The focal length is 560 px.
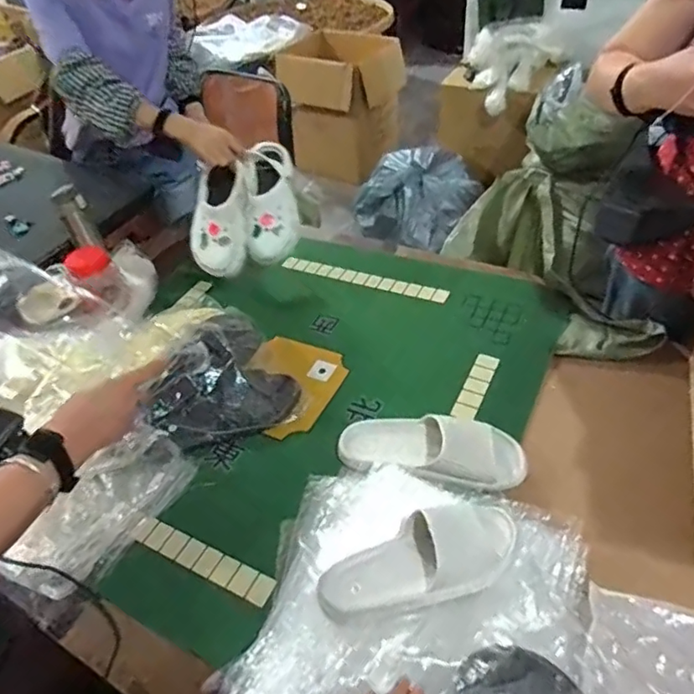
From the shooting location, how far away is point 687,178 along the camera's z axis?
868 millimetres

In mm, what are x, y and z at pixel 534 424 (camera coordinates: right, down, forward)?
(295, 122, 882)

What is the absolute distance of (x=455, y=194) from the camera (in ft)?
6.57

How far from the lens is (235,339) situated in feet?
3.18

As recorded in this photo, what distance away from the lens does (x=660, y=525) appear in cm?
75.1

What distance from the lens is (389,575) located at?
27.16 inches

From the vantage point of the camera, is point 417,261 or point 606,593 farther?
point 417,261

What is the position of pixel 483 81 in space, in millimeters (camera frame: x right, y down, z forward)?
(500, -973, 2054)

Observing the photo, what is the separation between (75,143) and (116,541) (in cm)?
102.9

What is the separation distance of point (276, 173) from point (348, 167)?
1.34m

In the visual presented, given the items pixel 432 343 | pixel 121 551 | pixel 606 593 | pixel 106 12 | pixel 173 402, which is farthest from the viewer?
pixel 106 12

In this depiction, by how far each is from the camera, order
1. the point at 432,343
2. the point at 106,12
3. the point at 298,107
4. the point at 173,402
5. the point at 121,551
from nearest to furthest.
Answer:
the point at 121,551
the point at 173,402
the point at 432,343
the point at 106,12
the point at 298,107

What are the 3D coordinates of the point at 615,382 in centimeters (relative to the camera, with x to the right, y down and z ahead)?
(43.0, 5.7, 89.6)

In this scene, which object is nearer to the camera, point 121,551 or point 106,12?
point 121,551

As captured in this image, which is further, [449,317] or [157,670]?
[449,317]

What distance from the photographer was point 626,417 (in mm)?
846

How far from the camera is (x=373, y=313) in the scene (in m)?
1.13

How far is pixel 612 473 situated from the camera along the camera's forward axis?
0.80m

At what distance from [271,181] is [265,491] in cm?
61.1

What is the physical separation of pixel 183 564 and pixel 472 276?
73.2 centimetres

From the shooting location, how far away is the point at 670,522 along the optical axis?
2.464ft

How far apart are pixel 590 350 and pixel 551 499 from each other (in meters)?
0.30

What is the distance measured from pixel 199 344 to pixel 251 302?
11.40 inches
